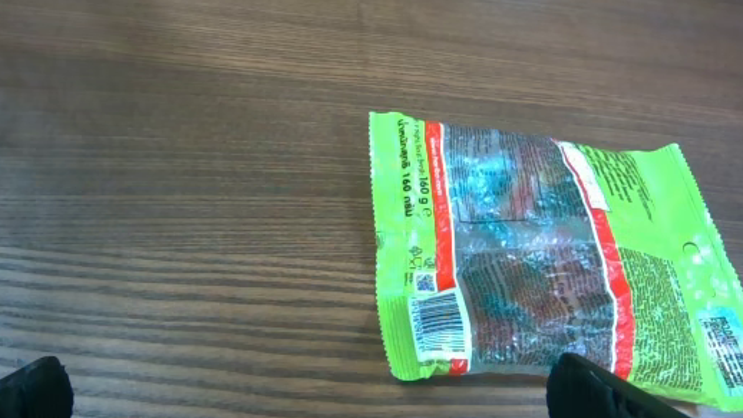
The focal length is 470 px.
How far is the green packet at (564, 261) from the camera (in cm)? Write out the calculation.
True span ~ 17.6 cm
Endpoints: (377, 244), (735, 278)
Apparent span = sqrt((735 - 377)**2 + (278 - 244)**2) = 360 px
Depth = focal length * true span / apparent span = 470 * 17.6 / 360 = 23.0 cm
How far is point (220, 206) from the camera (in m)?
0.229
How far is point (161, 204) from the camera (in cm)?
22.4
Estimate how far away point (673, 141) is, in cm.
30.8
